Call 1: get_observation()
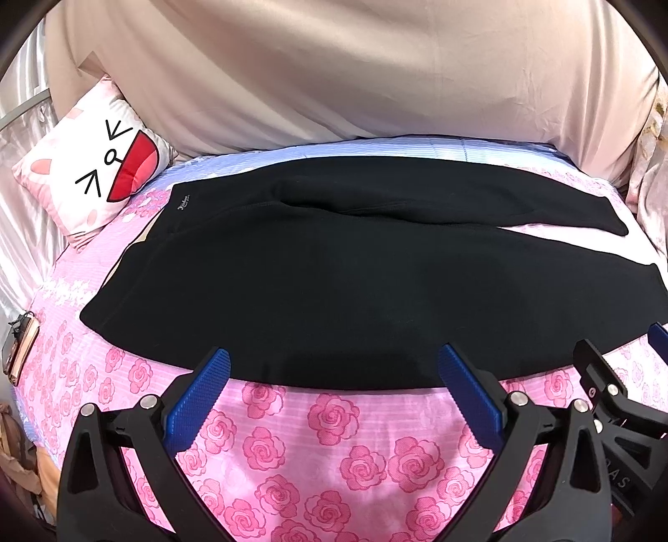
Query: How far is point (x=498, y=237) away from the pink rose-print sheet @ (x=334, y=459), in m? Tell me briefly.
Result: approx 0.278 m
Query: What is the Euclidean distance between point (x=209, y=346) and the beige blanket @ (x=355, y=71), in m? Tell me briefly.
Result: Looks like 0.423 m.
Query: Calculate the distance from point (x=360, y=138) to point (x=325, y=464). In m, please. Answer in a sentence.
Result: That's roughly 0.541 m.
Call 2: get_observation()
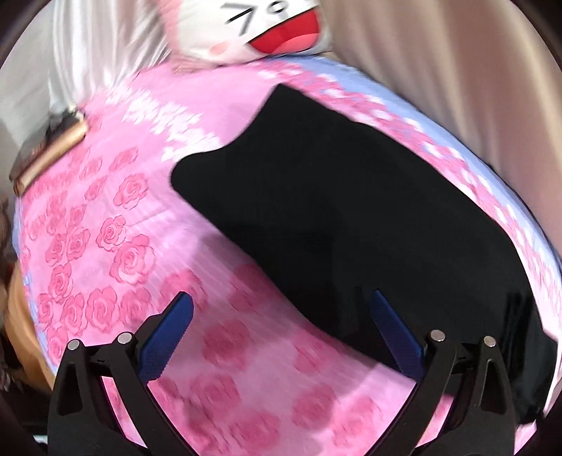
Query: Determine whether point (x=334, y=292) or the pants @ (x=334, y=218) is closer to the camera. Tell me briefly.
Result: point (x=334, y=292)
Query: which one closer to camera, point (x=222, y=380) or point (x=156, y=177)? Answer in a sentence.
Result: Point (x=222, y=380) is closer to the camera.
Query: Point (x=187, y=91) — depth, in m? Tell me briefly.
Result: 0.269 m.
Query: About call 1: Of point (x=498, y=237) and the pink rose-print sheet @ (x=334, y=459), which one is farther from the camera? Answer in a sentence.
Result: Point (x=498, y=237) is the farther one.
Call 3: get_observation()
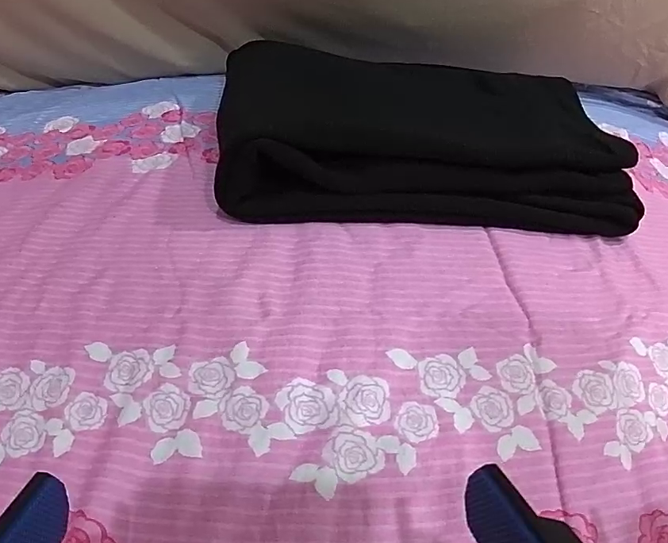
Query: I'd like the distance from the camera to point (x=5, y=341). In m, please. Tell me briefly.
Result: Roughly 0.211 m from the viewpoint.
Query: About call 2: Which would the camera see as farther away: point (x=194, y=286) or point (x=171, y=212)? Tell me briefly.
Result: Point (x=171, y=212), by depth.
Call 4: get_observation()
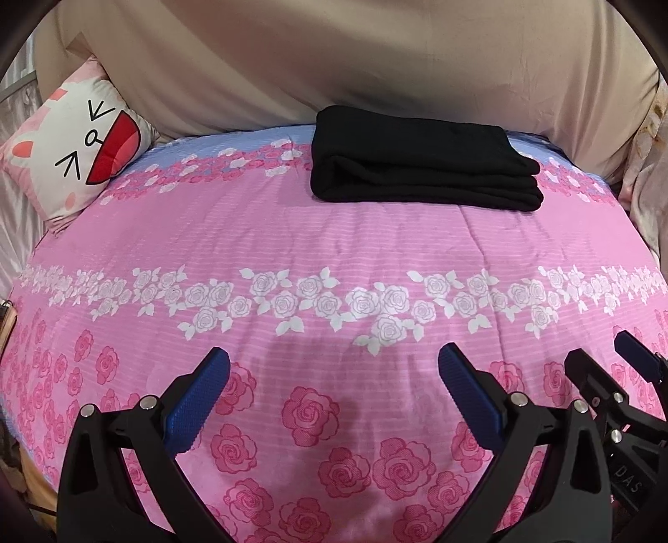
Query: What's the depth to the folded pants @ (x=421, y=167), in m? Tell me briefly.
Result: 0.252 m, roughly.
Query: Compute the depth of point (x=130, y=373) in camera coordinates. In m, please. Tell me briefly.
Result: Depth: 0.153 m.
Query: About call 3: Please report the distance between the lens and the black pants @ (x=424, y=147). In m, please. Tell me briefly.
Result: Close to 0.289 m.
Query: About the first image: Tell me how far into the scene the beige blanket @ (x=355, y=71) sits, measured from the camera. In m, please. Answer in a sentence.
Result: Its depth is about 0.312 m.
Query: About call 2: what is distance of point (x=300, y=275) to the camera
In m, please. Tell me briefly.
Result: Looks like 0.142 m.
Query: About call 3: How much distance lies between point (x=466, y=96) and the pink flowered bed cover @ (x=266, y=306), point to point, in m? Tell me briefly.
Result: About 0.247 m apart.
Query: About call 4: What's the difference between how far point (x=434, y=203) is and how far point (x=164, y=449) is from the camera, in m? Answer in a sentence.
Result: Point (x=434, y=203) is farther by 0.235 m.
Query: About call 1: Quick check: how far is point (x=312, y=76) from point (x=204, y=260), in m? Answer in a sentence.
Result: I get 0.338 m.
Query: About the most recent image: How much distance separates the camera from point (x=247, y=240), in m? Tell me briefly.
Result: 0.248 m.
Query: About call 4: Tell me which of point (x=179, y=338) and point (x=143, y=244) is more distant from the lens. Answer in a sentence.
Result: Point (x=143, y=244) lies farther out.
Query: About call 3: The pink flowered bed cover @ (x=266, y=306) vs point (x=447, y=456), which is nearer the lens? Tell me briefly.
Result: Going with point (x=447, y=456).
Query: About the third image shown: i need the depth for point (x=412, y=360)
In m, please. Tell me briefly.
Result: Around 0.226 m.
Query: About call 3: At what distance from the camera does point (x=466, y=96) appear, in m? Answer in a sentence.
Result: Its depth is about 0.368 m.
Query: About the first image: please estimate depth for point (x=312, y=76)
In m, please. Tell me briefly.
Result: Roughly 0.336 m from the viewpoint.
